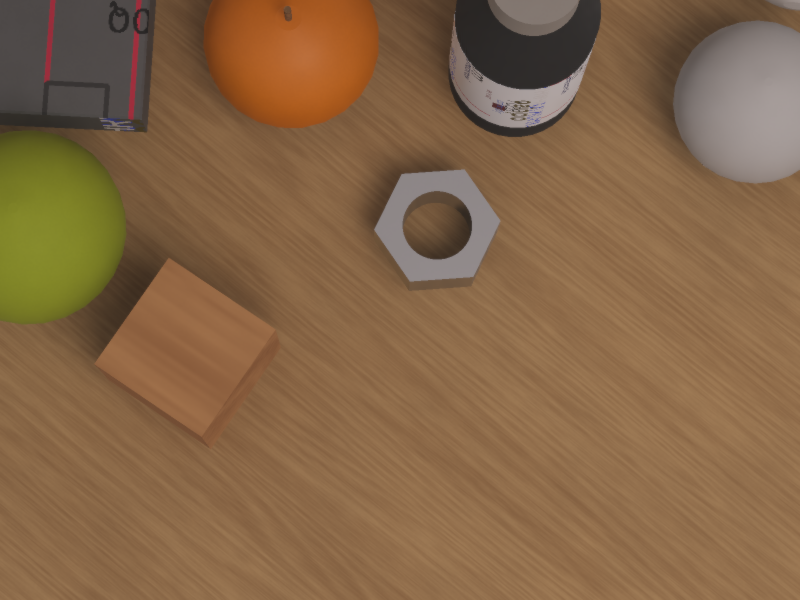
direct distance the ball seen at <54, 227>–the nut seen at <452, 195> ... 14.2cm
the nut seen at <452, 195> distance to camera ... 80.5cm
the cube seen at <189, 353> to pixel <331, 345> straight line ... 6.5cm
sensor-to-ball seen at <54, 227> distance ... 75.7cm
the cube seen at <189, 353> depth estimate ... 77.0cm
